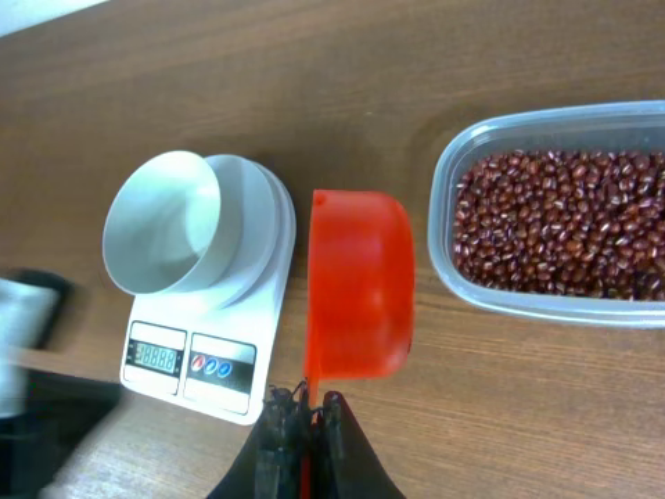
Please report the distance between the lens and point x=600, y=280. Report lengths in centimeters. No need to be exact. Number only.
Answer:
26
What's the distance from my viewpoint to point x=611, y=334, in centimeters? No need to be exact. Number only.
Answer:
28
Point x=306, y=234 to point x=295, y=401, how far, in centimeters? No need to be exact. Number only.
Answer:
31
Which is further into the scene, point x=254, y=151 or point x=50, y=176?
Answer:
point x=50, y=176
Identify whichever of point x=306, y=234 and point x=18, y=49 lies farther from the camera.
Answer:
point x=18, y=49
